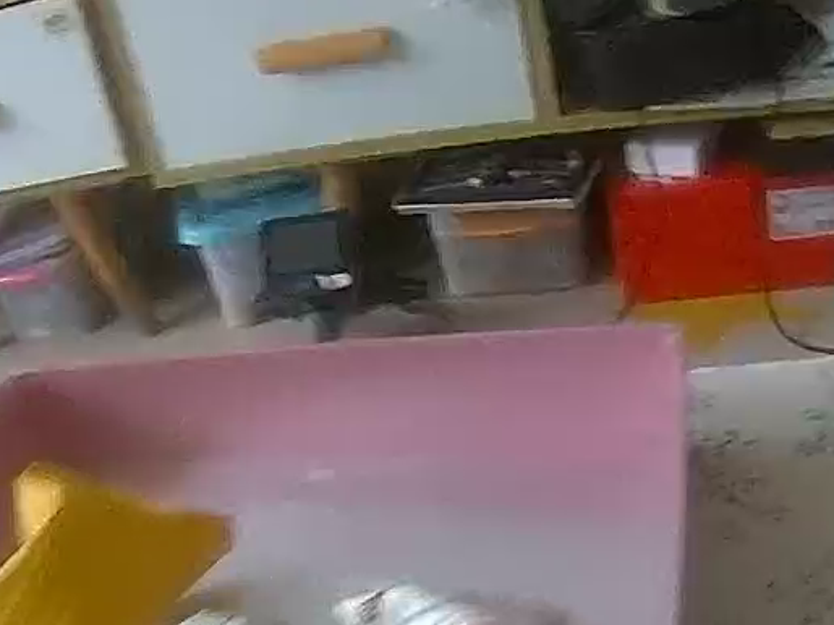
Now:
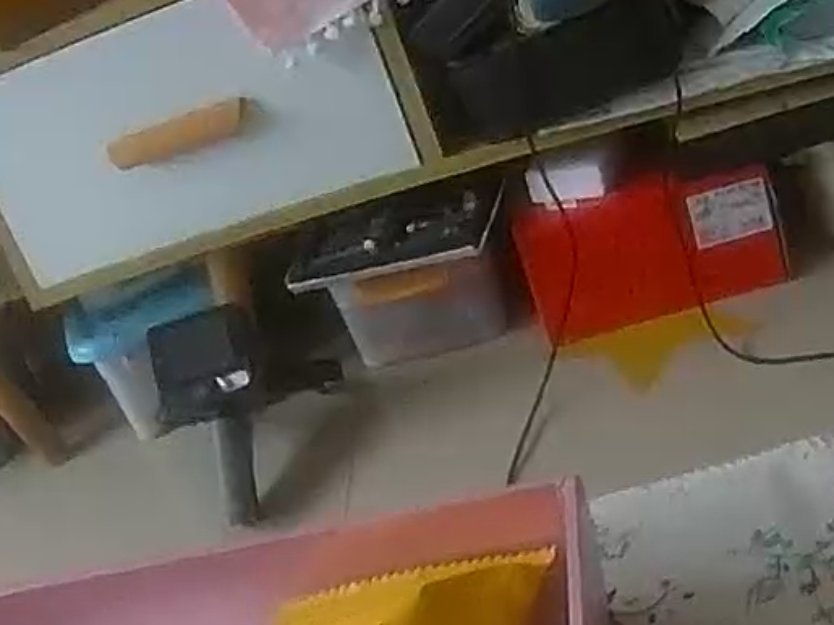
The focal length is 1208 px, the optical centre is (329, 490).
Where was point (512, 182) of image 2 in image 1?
[615, 149]
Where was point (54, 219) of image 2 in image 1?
[190, 109]
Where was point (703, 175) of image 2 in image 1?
[787, 174]
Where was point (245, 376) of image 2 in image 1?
[346, 278]
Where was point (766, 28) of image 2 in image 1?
out of view
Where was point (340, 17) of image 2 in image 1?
out of view
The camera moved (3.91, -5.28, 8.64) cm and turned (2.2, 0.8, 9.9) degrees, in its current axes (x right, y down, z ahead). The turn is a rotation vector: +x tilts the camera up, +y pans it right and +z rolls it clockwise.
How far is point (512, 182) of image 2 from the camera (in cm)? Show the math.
In image 1: (615, 149)
Lens distortion: too large to triangulate
Depth by eye ≈ 101.3 cm
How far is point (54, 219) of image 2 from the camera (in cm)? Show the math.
In image 1: (190, 109)
Lens distortion: too large to triangulate
Depth by eye ≈ 101.0 cm
